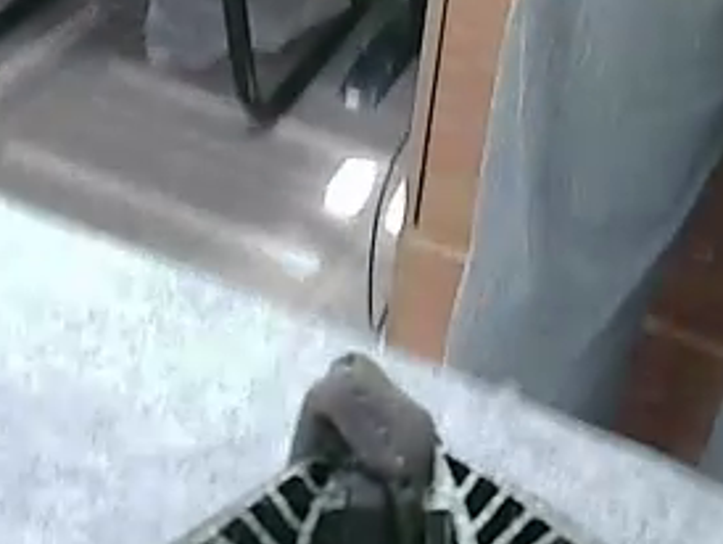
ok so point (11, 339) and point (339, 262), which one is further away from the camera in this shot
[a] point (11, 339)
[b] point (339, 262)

[b]

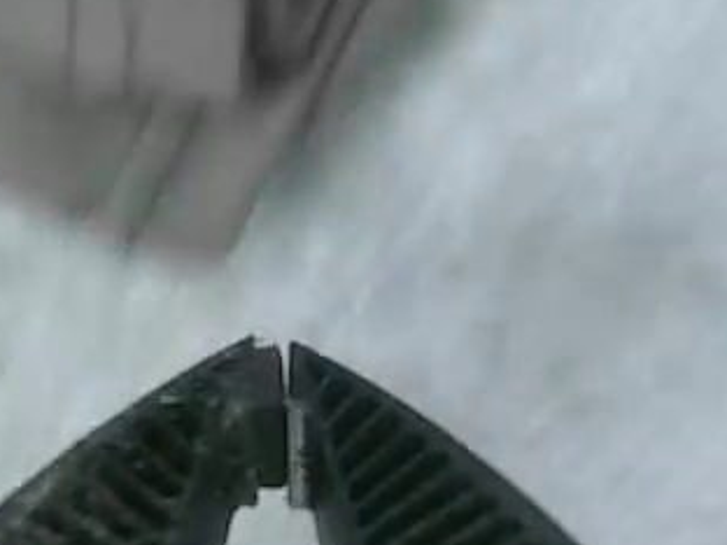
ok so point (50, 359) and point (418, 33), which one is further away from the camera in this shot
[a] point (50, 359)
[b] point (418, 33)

[a]

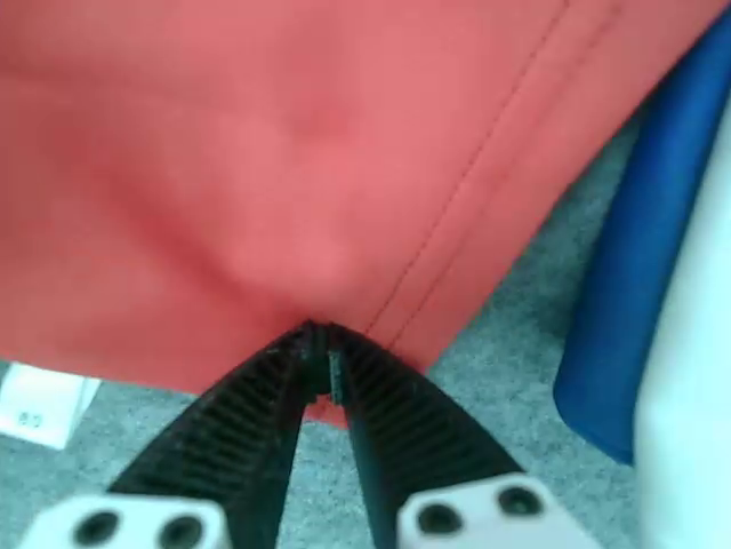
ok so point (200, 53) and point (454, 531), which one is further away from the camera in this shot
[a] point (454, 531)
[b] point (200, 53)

[b]

